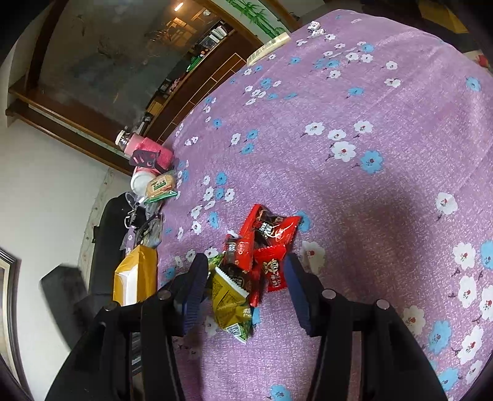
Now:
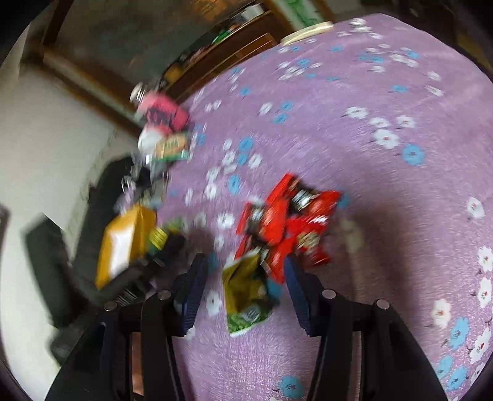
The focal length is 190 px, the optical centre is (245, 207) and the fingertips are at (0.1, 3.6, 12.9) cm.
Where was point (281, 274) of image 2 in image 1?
[255, 297]
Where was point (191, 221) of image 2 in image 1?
[184, 257]
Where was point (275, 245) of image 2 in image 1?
[247, 273]
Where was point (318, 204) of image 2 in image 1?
[281, 231]
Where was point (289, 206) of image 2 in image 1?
[257, 237]
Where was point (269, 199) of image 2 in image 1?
[241, 231]
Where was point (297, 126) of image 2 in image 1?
[263, 153]
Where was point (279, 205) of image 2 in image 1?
[249, 236]
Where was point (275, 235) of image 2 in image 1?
[247, 264]
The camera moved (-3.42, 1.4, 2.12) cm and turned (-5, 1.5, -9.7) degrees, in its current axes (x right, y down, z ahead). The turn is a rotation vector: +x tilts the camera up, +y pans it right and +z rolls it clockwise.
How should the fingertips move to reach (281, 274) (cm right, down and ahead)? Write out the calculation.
In image 1: (255, 297)
Lens distortion: small
Corrected for the turn = (255, 297) rotated by (5, -1.5, 9.7) degrees = (236, 277)
Disparity in x = 236 − 281 = -45 px
Pixels from centre = 236 − 245 = -9 px
Depth = (focal length × move right − pixels from centre × move ahead) ÷ disparity = (190 × (-3.42) − (-9) × 2.12) ÷ (-45) = (-649.8 − (-19.08)) ÷ (-45) = -630.72 ÷ (-45) = 14.0 cm
Right of the camera ≈ 2.8 cm
Down from the camera ≈ 5.2 cm
Offset = (right, down, depth) − fingertips = (2.8, 5.2, 14.0) − (0.1, 3.6, 12.9) = (2.7, 1.6, 1.1) cm
Would the fingertips close on that exact spot? maybe
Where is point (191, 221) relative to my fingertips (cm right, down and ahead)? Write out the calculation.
In image 1: (184, 257)
Lens distortion: too large to triangulate
Depth by eye ≈ 24.6 cm
Right of the camera ≈ -7.2 cm
Down from the camera ≈ 1.8 cm
Offset = (right, down, depth) − fingertips = (-7.2, 1.8, 24.6) − (0.1, 3.6, 12.9) = (-7.3, -1.8, 11.7) cm
Would the fingertips close on that exact spot? no
